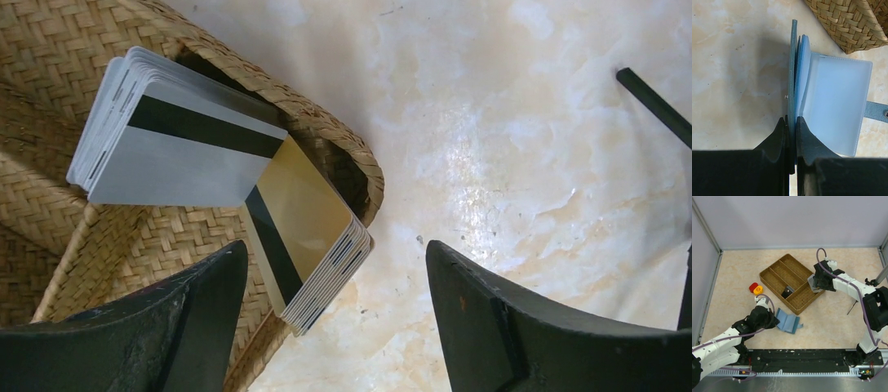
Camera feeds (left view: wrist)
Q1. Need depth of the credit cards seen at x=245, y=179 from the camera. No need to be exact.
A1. 18 centimetres

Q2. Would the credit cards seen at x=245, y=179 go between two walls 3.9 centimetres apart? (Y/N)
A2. N

